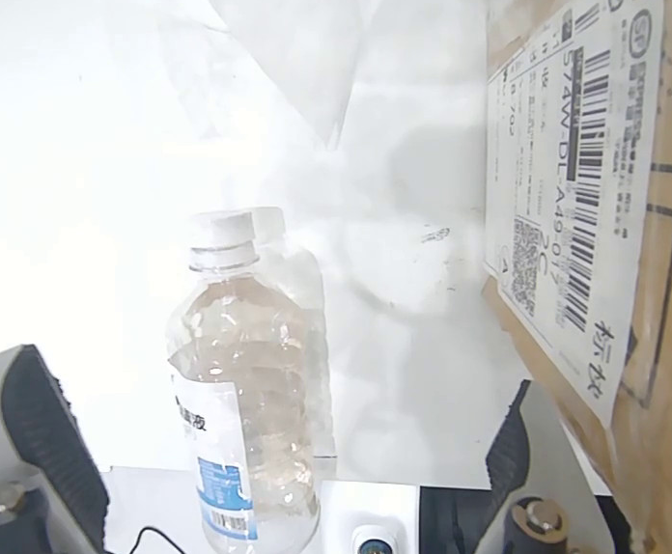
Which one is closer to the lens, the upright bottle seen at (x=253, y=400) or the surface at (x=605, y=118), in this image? The surface at (x=605, y=118).
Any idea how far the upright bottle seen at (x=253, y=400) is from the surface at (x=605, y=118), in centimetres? Roughly 15.9 centimetres.
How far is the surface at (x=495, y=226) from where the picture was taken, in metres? Roughly 0.191 metres.
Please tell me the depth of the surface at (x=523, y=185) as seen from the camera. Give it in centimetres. Roughly 15.0 centimetres.
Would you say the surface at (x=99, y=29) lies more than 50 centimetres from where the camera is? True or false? False.
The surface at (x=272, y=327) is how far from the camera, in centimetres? Roughly 22.6 centimetres.
